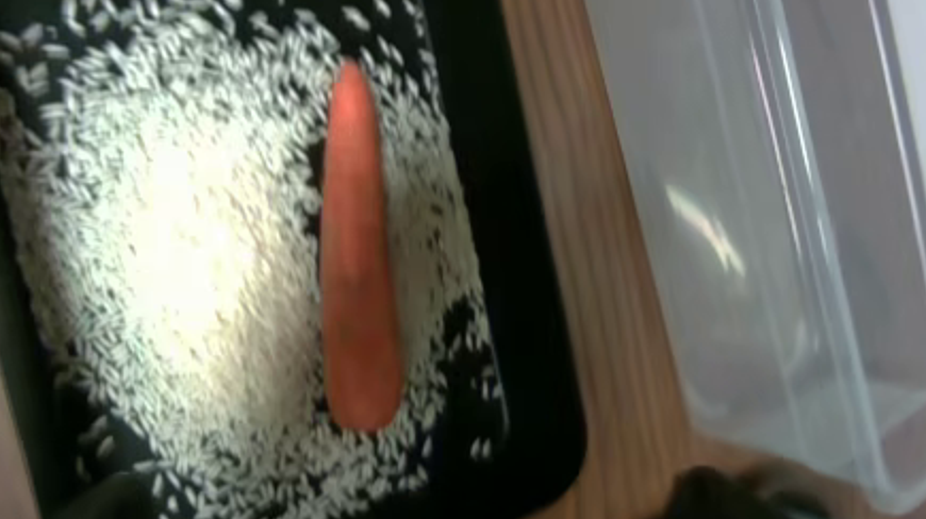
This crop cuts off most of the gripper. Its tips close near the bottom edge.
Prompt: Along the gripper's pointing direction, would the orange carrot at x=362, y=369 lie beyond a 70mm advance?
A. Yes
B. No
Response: A

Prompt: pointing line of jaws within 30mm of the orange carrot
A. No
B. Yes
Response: A

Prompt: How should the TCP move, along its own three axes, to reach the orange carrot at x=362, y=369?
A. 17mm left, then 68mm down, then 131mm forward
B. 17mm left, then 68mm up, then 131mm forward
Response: A

